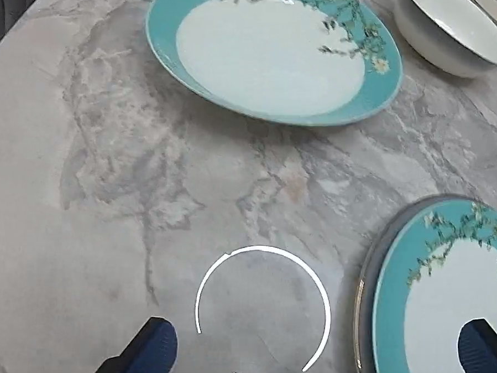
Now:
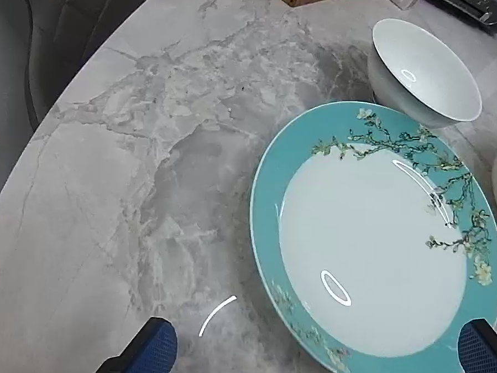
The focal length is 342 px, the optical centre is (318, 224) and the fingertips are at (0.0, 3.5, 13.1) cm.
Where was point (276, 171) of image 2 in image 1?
[171, 7]
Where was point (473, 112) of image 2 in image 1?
out of view
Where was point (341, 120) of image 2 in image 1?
out of view
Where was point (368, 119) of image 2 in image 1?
out of view
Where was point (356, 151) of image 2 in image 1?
out of view
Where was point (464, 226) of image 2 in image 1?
[358, 38]
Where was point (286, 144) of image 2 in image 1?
out of view
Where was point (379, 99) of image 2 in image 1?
out of view
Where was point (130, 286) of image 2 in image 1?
[64, 89]
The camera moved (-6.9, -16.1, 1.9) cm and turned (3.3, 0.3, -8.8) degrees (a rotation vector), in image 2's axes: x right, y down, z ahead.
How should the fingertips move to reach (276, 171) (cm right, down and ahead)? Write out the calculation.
Match in image 1: (171, 7)
Lens distortion: too large to triangulate
Depth ≈ 22.7 cm
Right of the camera = (x - centre x) * depth / focal length = (276 - 318) * 22.7 / 342 = -2.8 cm
Down from the camera = (y - centre y) * depth / focal length = (171 - 224) * 22.7 / 342 = -3.5 cm
Offset = (right, down, depth) - fingertips = (-2.8, -3.5, 22.7) - (0.0, 3.5, 13.1) = (-2.8, -7.0, 9.6) cm
Between the fingers? no
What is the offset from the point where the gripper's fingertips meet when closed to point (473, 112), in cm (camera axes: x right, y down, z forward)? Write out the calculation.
Match in image 1: out of view, so can't triangulate
Depth ≈ 29.2 cm
Right of the camera ≈ 14.8 cm
Down from the camera ≈ -10.7 cm
Offset = (right, down, depth) - fingertips = (14.8, -10.7, 29.2) - (0.0, 3.5, 13.1) = (14.8, -14.2, 16.1) cm
Between the fingers? no
